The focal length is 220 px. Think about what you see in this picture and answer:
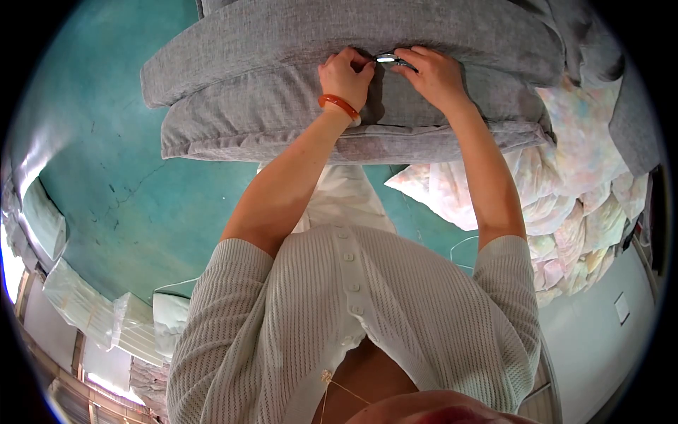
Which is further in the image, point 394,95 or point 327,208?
point 327,208

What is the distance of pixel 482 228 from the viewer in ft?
0.92

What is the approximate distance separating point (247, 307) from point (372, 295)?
120mm

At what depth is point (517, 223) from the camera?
0.755 feet

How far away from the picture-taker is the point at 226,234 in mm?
231

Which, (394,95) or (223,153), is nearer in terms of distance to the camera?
(394,95)

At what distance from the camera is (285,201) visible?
9.94 inches

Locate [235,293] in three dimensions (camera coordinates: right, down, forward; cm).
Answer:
(-9.4, 6.8, 18.1)

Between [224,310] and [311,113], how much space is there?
0.30m

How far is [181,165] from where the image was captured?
1.07 m

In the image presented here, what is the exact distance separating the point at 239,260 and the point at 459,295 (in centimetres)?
23.8

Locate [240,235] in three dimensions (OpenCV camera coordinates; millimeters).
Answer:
(-108, 16, 230)

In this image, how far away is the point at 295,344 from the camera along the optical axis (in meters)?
0.16

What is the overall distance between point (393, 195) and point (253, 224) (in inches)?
49.58

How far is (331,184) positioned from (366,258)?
31.4cm

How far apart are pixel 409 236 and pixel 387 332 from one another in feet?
5.42

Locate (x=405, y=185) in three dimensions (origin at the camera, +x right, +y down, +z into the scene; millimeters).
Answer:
(421, -215, 1258)

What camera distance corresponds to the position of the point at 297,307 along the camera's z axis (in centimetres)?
18.0

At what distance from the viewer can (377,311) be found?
0.18m

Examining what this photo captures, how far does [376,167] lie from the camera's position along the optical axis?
3.996 feet
